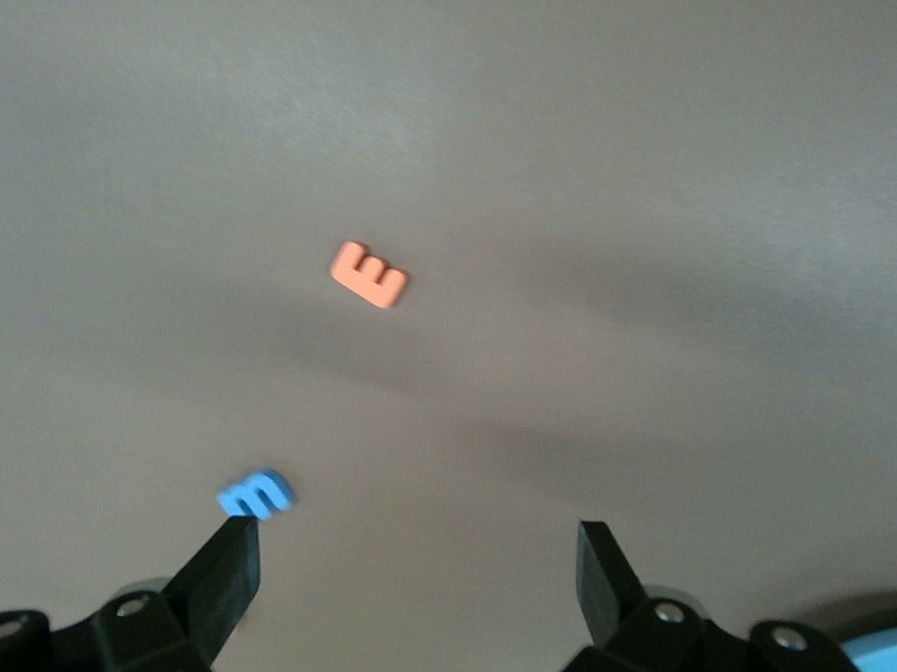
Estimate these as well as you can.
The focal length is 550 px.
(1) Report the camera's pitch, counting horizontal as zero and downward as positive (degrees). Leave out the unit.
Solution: 74
